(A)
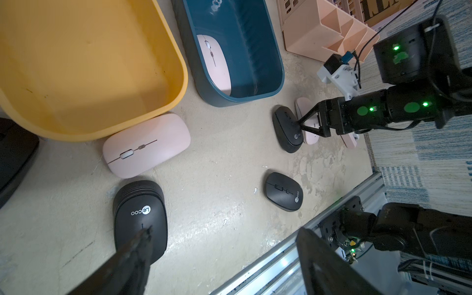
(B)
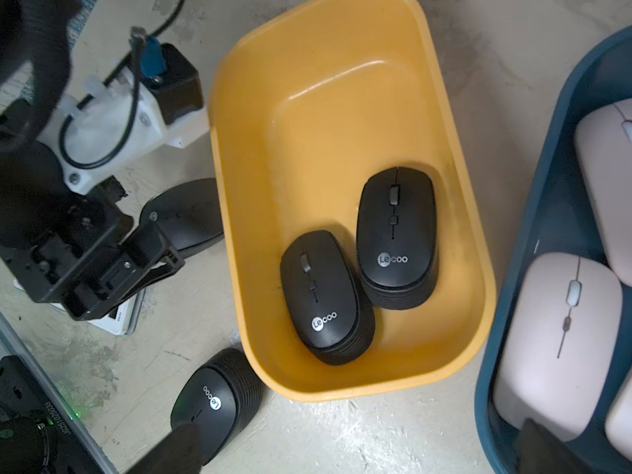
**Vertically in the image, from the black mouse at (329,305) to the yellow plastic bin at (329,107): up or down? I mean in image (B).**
up

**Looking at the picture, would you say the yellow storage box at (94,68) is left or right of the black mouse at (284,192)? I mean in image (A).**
left

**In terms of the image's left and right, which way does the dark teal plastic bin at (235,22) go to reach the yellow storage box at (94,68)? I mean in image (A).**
left

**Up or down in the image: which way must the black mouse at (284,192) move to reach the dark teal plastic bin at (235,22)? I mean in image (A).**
up

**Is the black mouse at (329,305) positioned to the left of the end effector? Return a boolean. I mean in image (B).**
true

